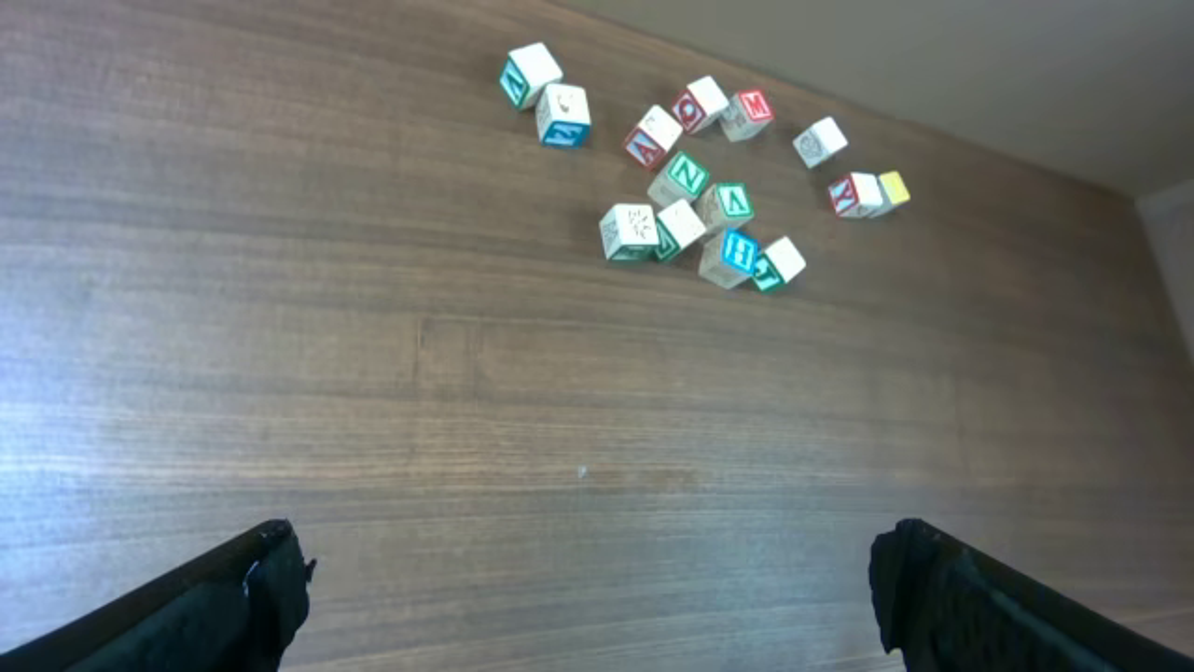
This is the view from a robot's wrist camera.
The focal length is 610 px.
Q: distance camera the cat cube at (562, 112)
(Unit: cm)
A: Roughly 42.2 cm from the viewpoint.
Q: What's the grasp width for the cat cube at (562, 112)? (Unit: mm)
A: Close to 38 mm.
